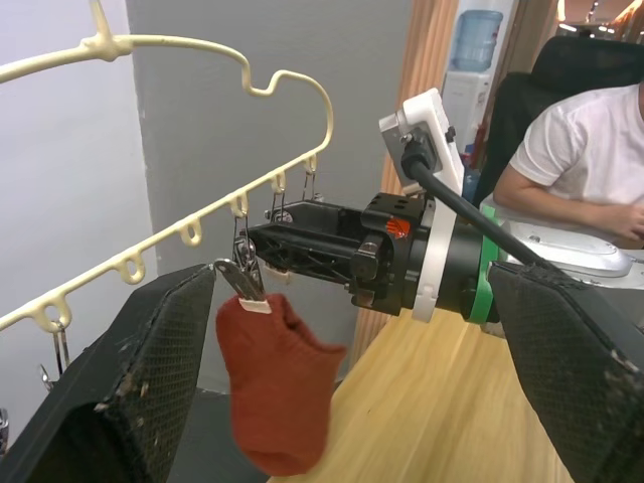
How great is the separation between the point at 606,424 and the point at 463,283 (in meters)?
0.123

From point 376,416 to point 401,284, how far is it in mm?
245

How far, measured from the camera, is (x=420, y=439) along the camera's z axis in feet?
1.188

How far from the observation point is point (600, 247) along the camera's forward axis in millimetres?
200

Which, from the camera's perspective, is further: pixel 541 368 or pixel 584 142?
pixel 584 142

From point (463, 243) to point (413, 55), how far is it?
305 millimetres

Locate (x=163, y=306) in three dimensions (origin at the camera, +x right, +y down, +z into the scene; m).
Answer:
(-0.029, 0.012, 0.073)

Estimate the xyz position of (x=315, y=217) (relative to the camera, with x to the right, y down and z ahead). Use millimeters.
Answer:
(-1, -12, 212)

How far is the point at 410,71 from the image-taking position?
42.2cm

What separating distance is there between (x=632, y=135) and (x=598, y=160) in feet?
0.259

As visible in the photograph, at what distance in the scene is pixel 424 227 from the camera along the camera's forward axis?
0.189 metres

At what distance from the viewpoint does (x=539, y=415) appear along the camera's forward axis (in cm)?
8.1

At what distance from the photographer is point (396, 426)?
37.4 centimetres

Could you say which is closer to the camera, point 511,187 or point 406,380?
point 406,380

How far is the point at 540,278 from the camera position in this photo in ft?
0.277

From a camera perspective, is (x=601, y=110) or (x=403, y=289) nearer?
(x=403, y=289)

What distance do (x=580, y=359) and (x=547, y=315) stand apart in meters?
0.012

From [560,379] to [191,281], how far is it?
0.256 ft

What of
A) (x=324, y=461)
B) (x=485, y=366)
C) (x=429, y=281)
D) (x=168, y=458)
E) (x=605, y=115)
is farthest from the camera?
(x=605, y=115)

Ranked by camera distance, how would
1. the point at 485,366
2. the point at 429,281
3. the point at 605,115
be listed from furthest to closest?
the point at 605,115
the point at 485,366
the point at 429,281

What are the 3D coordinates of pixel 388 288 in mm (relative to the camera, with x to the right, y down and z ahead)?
(35, 24, 192)

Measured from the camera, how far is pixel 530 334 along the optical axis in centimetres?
8.4

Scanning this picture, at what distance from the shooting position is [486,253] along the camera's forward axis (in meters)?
0.178
